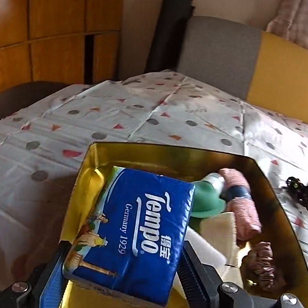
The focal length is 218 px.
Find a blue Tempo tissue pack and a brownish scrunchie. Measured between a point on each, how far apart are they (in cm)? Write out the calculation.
Blue Tempo tissue pack: at (139, 230), depth: about 10.3 cm
Brownish scrunchie: at (263, 258), depth: about 20.8 cm
Gap in the image plane: about 16.9 cm
Depth gap = 20.8 - 10.3 = 10.5 cm
Total distance = sqrt(gap in the image plane^2 + depth gap^2) = sqrt(16.9^2 + 10.5^2) = 19.9 cm
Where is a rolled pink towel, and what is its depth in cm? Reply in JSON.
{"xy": [242, 201], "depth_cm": 26.1}
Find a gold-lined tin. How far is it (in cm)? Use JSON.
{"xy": [281, 234], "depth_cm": 23.1}
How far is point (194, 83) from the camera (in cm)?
75.8
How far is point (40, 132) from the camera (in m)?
0.44
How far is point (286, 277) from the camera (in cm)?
20.3
